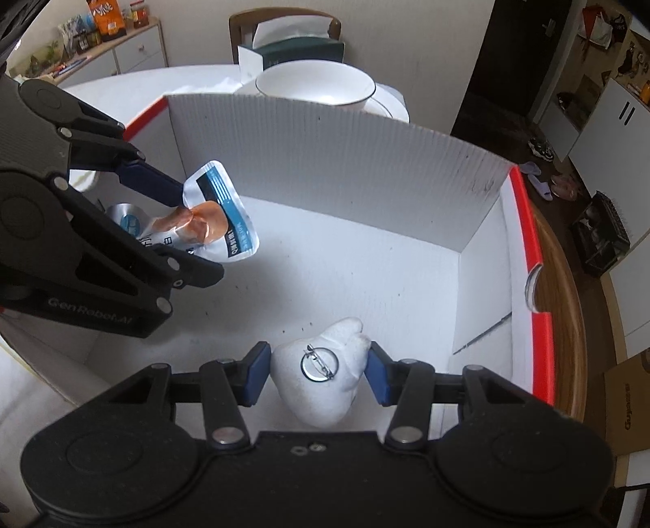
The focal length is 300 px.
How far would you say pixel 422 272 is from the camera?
247 millimetres

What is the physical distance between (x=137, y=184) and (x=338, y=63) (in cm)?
24.9

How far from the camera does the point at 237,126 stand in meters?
0.211

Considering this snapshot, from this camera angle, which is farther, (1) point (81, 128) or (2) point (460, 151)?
(2) point (460, 151)

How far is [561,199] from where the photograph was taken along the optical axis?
1531 mm

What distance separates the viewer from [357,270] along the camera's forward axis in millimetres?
245

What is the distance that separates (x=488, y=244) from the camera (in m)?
0.196

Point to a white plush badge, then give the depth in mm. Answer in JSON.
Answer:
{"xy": [320, 385], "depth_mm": 130}

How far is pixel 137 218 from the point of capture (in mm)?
176

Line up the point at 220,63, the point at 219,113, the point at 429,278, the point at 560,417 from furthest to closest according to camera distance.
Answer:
the point at 220,63 > the point at 429,278 > the point at 219,113 > the point at 560,417

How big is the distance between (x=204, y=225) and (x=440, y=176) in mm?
167

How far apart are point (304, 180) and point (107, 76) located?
1104mm

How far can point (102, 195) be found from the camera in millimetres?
166

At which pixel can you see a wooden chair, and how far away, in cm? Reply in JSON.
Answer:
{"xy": [241, 25], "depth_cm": 82.5}

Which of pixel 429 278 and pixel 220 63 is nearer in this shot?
pixel 429 278

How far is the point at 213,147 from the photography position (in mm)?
234

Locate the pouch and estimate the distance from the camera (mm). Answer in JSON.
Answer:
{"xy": [215, 219], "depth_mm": 175}

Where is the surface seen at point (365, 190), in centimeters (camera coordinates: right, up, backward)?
(3.8, 7.0, -23.6)

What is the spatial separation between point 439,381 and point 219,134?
23.5 centimetres

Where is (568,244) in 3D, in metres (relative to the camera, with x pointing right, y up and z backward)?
(1.490, 0.198, -1.333)
